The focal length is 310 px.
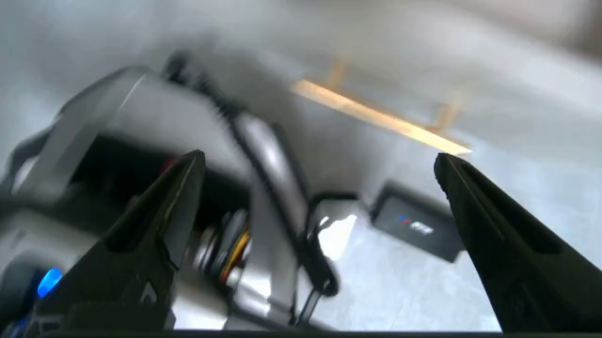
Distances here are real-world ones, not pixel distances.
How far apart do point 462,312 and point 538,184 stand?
37.1 cm

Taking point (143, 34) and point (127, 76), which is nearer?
point (127, 76)

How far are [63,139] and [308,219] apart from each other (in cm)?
44.1

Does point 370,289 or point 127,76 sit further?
point 370,289

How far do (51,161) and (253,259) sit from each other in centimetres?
38.8

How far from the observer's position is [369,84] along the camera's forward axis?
72.5 centimetres

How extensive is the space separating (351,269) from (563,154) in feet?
1.88

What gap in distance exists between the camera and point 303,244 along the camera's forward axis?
1.656 ft

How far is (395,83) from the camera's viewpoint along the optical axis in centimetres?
71.6

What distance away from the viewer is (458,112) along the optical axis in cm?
71.8

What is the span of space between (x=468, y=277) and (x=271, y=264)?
553 mm

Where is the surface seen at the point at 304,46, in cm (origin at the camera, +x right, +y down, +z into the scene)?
(0.9, -28.7, 72.0)

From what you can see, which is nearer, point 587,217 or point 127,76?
point 127,76

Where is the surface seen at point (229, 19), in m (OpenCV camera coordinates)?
(-0.166, -0.355, 0.728)

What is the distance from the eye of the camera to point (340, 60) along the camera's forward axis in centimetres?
72.1

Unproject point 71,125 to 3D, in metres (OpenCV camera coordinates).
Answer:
(-0.393, -0.075, 0.526)

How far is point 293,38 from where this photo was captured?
0.72 m

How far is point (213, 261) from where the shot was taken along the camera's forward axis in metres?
0.61

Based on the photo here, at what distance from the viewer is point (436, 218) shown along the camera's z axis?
2.344 feet

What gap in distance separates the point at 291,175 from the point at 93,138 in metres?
0.36

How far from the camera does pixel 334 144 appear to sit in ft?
2.46
